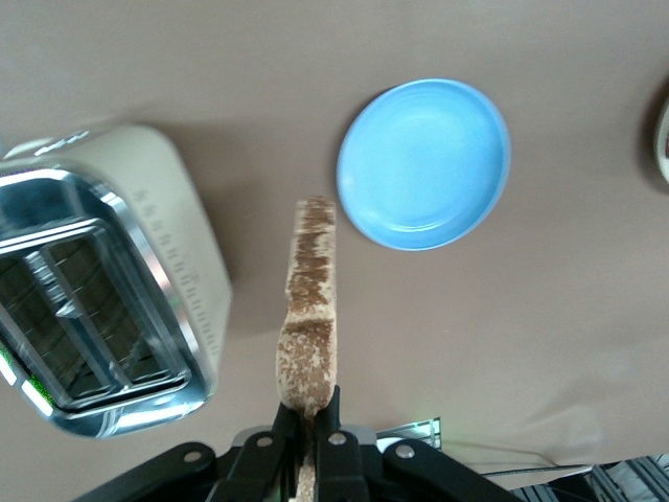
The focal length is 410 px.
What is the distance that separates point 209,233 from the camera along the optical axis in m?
0.46

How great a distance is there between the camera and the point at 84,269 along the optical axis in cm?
31.5

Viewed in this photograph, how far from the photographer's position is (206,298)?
1.263 feet

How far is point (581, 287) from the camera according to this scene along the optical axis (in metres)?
0.60

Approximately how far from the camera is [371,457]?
11.5 cm

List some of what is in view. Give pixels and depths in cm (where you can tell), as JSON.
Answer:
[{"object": "toaster", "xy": [106, 272]}, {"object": "blue plate", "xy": [423, 162], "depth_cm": 47.6}, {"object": "slice", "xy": [309, 303], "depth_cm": 14.2}]

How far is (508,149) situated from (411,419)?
0.46 meters

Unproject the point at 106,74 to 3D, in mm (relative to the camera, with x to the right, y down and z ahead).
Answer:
(-229, -179, 397)

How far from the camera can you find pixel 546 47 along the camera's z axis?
17.44 inches

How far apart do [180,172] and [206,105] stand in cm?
7.5

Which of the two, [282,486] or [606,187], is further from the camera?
[606,187]

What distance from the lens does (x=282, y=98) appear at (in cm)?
43.0

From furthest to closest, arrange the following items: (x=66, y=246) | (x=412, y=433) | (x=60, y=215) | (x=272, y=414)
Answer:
(x=412, y=433), (x=272, y=414), (x=66, y=246), (x=60, y=215)

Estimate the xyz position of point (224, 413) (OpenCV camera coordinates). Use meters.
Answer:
(-0.174, 0.241, 0.616)

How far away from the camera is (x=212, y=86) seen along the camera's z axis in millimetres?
415

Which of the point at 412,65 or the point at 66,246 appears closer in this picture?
the point at 66,246

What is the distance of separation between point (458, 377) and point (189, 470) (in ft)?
2.00

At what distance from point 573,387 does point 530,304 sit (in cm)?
22.2
